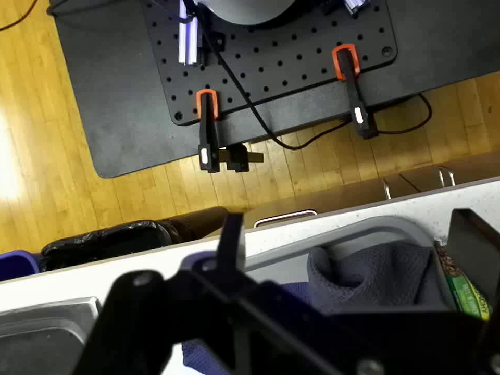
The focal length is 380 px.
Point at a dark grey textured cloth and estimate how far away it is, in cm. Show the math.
Location: (375, 279)
Edges: (308, 281), (435, 271)
Apparent size = sqrt((435 - 308)^2 + (281 - 271)^2) = 127 px
Actual size ≈ 13.4 cm
Depth = focal length * actual size / apparent size = 380 * 13.4 / 127 = 40.1 cm
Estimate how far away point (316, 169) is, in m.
1.324
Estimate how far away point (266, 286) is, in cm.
9.7
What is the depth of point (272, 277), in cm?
47.4
